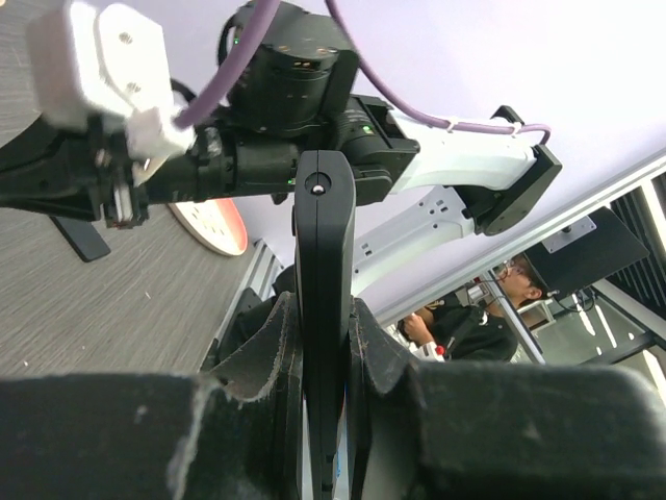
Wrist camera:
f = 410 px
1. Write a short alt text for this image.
A wide-angle wrist-camera view of robot arms over a grey wood-grain surface, with a person in the background.
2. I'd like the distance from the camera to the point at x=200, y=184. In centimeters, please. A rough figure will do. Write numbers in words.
twenty-five centimetres
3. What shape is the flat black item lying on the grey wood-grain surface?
Rectangular, like a slim bar
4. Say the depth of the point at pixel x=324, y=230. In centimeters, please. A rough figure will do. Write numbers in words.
nine centimetres
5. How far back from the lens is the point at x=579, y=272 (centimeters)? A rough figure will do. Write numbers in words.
ninety-three centimetres
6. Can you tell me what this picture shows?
It shows a black gripper in the foreground, a black and white robot arm with a purple cable, a grey wood-grain tabletop with a few items on it, and a person in dark clothing off to the right.
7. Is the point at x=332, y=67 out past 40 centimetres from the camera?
no
